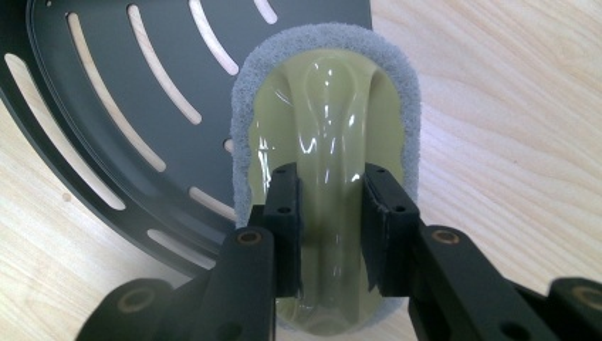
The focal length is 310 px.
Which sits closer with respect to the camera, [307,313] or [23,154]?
[307,313]

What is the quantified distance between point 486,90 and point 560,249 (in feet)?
0.395

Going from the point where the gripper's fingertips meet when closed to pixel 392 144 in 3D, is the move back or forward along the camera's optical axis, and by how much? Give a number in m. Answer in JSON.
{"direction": "forward", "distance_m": 0.031}

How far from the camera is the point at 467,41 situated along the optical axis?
196 millimetres

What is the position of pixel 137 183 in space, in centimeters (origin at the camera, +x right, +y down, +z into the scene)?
(-11.1, 0.9, 20.9)

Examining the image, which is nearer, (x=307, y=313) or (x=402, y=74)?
(x=307, y=313)

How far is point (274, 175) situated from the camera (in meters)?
0.097

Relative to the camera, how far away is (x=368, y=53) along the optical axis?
0.130 m

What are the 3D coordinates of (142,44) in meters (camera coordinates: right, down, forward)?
(-0.104, -0.083, 0.203)

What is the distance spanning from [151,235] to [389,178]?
16.6 cm

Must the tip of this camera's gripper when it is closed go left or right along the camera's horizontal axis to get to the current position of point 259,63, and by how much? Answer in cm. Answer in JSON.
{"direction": "left", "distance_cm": 2.6}

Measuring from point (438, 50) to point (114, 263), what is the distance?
0.263 meters

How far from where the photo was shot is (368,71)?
107 millimetres

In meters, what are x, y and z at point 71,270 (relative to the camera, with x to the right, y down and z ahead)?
(-0.163, 0.072, 0.218)

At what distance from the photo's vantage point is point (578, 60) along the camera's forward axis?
0.196 meters

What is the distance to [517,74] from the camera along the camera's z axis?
0.648 ft

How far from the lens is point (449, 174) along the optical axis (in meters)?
0.206

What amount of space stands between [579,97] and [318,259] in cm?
21.6

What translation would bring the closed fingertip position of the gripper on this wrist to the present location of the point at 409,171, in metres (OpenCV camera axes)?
(0.048, -0.006, 0.047)

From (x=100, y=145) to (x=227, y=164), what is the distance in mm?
88

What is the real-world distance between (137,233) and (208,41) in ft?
0.420

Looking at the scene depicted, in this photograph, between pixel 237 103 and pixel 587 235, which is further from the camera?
pixel 587 235

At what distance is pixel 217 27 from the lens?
0.657 feet

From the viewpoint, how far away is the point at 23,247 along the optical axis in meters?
0.218

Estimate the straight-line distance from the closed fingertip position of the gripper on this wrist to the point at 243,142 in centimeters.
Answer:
4.7

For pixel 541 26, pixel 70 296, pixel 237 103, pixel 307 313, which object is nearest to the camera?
pixel 307 313

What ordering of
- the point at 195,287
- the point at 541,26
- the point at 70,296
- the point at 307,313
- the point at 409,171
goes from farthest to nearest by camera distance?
1. the point at 70,296
2. the point at 541,26
3. the point at 409,171
4. the point at 307,313
5. the point at 195,287
